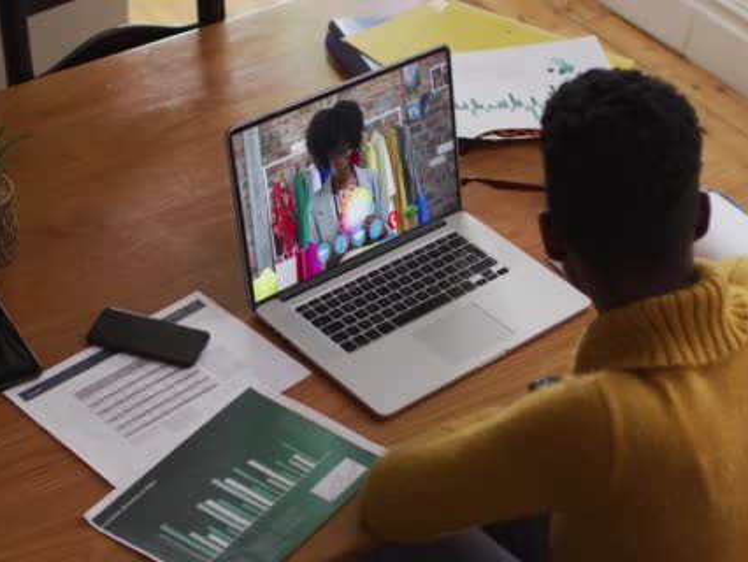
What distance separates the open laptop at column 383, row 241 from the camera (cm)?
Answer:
283 cm
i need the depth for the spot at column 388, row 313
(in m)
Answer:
2.75 m
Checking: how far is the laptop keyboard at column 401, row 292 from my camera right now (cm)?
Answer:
279 cm
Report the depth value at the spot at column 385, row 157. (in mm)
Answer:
2779 mm
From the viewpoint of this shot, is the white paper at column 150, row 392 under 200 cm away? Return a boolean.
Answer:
false
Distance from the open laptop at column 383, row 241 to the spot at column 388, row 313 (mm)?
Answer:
121 mm
